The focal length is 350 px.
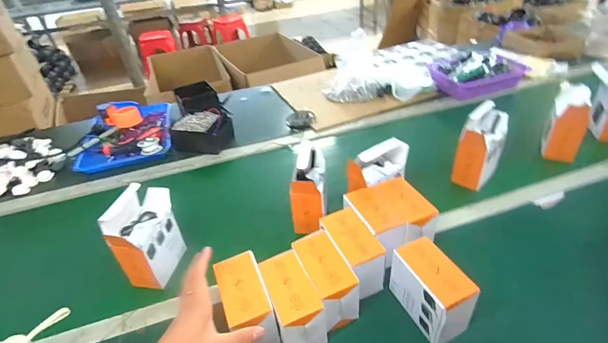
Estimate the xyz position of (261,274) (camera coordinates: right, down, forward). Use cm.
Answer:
(-6.4, 15.4, 51.9)

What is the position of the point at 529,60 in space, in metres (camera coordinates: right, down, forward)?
(0.862, -0.423, 1.325)

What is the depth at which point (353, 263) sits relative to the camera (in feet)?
1.730

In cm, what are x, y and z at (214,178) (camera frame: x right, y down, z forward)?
(-25.0, 2.0, 96.6)

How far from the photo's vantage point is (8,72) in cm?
149.5

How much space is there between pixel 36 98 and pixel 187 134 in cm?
116.2

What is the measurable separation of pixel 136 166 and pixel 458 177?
85.4 cm

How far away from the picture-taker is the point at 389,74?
1251 mm

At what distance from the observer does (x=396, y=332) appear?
1.743 ft

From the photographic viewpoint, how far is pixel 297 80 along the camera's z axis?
1363 millimetres

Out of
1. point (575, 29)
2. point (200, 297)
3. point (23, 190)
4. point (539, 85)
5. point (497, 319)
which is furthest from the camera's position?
point (575, 29)

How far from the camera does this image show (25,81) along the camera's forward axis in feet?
5.143

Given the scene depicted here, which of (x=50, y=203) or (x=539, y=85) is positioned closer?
(x=50, y=203)

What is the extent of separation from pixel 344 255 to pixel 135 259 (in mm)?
388

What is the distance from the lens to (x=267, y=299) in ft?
1.604

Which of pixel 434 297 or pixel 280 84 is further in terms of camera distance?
pixel 280 84

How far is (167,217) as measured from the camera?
2.141ft

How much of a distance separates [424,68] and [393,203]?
2.873 ft

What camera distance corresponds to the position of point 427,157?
0.940 m

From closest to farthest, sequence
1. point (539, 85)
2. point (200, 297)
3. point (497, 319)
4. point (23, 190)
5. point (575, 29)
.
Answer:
point (200, 297)
point (497, 319)
point (23, 190)
point (539, 85)
point (575, 29)

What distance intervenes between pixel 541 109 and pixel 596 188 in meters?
0.505

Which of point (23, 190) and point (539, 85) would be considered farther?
point (539, 85)

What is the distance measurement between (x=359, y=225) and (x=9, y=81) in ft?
5.702
